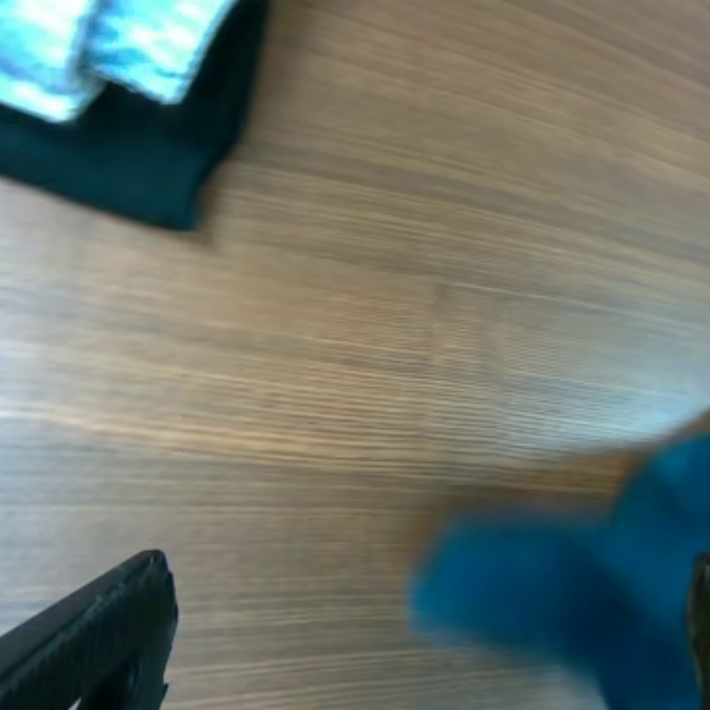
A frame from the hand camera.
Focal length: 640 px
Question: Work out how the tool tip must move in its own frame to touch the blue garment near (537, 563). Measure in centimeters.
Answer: In the gripper's frame, the offset from the fingertips to the blue garment near (537, 563) is 5.4 centimeters to the right, 17.2 centimeters down and 18.2 centimeters forward.

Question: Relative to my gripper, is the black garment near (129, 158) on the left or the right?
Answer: Left!

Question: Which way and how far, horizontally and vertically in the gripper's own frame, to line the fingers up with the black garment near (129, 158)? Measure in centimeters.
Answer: It's 12.6 centimeters to the left and 3.0 centimeters up in the gripper's frame.

